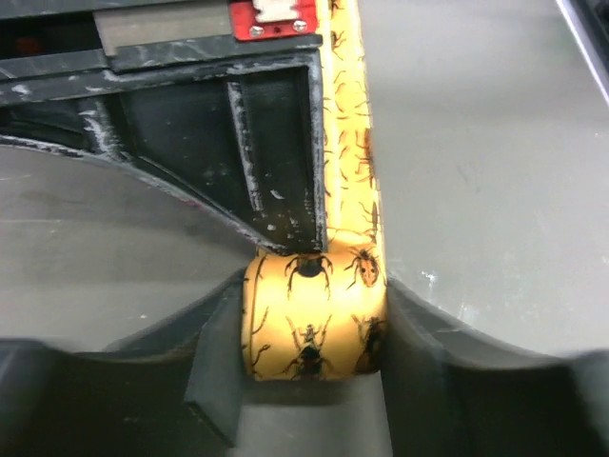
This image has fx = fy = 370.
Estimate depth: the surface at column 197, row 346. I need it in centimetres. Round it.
I'd estimate 8 centimetres.

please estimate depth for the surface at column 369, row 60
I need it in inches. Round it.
8 inches or so.

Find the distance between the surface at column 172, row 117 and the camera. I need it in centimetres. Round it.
I'd say 9 centimetres.

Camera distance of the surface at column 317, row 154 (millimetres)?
About 98 millimetres from the camera.

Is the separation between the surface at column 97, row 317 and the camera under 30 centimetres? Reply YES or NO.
YES

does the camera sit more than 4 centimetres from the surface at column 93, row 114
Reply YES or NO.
YES

